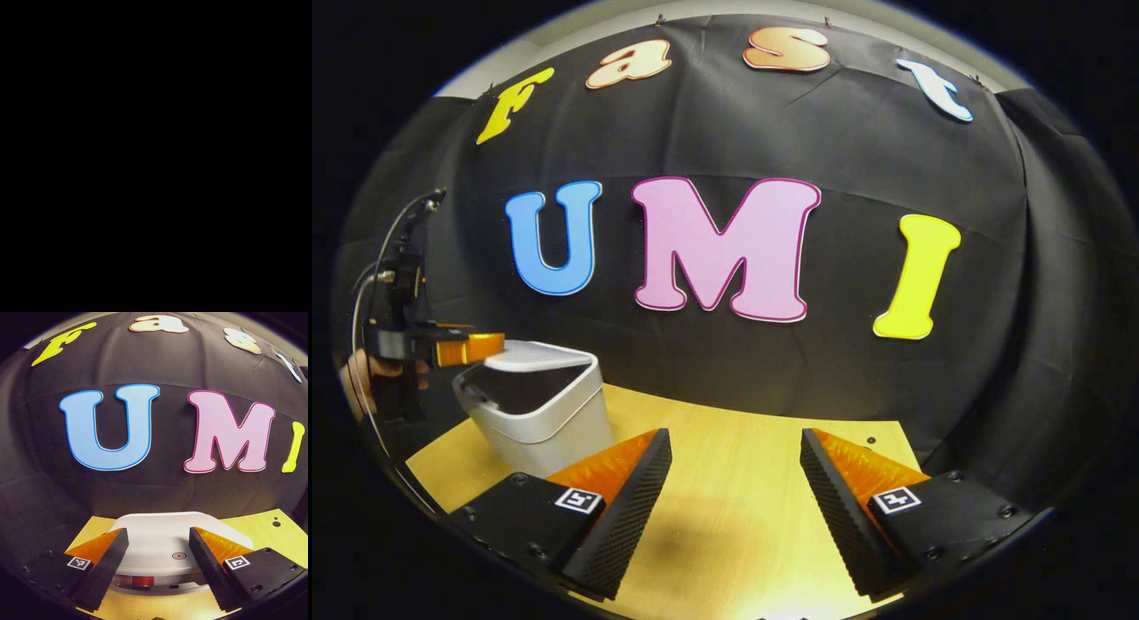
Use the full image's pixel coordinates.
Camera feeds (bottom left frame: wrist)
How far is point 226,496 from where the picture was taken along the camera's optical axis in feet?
1.703

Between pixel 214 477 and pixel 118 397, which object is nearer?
pixel 118 397

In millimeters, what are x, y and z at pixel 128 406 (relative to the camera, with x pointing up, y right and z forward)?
(202, -76, 366)

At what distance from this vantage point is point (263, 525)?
48.9 centimetres

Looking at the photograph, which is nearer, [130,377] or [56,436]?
[130,377]

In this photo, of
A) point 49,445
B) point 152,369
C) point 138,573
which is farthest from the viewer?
point 49,445

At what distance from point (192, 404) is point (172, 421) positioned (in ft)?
0.288

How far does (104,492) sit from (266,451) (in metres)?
0.682

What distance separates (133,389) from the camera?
34.5 centimetres

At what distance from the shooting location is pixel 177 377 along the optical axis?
1.079 feet

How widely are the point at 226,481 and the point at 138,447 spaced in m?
0.360

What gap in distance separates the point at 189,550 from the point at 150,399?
1.339 ft

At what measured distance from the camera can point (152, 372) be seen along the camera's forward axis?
12.81 inches

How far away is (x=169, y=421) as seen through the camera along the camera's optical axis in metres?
0.387

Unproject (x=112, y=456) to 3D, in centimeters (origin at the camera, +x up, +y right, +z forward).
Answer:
(3.6, -13.3, 43.1)

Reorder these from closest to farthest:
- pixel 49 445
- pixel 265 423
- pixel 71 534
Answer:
pixel 265 423 → pixel 49 445 → pixel 71 534

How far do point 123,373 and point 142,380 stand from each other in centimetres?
7.1

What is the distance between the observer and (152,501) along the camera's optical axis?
0.534 meters

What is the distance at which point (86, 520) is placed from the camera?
24.41 inches

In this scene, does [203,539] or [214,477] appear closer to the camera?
[203,539]

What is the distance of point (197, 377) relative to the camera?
0.324 meters

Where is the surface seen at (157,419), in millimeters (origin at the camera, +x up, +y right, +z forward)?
(155, 11, 386)

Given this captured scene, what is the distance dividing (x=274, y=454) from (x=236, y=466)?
8.29 inches
